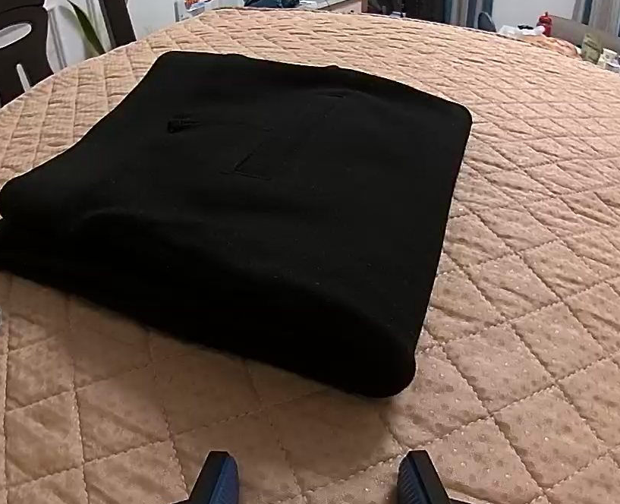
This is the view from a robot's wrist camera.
Q: Say the depth of the spot at pixel (512,45). Roughly is fine.
A: 50 cm
Q: How far is the spot at pixel (161,224) from where the picture was taken? Roughly is fine.
A: 15 cm
Q: Say which is nearer to the lens: the spot at pixel (107,473) or the spot at pixel (392,258).
A: the spot at pixel (107,473)
Q: how much deeper in the frame is the spot at pixel (617,195) than the spot at pixel (603,426)
Roughly is fine.
A: 11 cm
